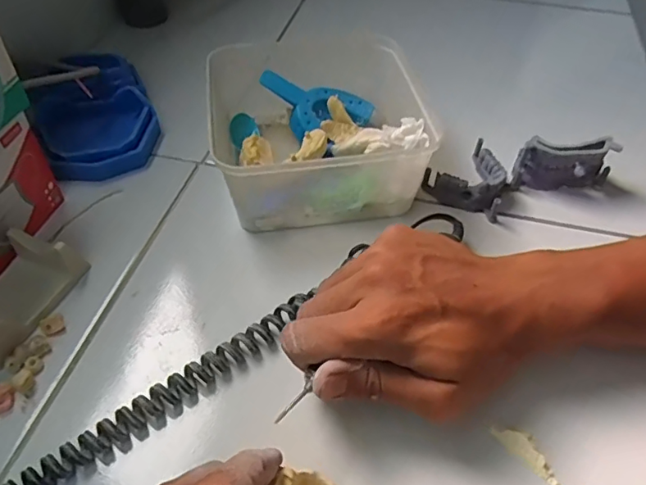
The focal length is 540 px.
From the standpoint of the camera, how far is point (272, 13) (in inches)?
28.93

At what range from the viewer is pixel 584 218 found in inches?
16.50

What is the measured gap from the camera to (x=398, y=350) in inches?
10.47

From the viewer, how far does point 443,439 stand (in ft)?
0.958

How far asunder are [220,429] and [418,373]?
0.403 feet

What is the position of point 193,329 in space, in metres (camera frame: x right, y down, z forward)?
(-0.084, 0.056, 0.345)

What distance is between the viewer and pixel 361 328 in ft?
0.874

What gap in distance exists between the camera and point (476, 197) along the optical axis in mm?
414

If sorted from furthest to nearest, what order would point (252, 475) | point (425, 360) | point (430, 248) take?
point (430, 248) > point (425, 360) > point (252, 475)

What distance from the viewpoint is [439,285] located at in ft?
0.931

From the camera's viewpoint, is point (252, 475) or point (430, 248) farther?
point (430, 248)

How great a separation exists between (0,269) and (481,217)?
0.348 metres

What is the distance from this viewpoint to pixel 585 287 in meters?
0.297

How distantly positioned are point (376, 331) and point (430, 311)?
0.105 feet

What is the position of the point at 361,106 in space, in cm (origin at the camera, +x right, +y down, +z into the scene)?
(3.4, -12.0, 47.0)

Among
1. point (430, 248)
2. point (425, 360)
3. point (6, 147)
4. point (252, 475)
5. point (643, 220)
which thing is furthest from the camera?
point (643, 220)

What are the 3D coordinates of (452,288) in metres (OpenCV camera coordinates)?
(0.069, 0.025, 0.284)

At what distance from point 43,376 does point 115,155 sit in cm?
18.4

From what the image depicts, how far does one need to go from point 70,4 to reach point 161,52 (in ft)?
0.541

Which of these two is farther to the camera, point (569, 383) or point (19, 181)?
point (19, 181)

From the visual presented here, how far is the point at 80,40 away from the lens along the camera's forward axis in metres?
0.578

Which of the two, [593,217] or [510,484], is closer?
[510,484]

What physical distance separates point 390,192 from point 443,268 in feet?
0.378
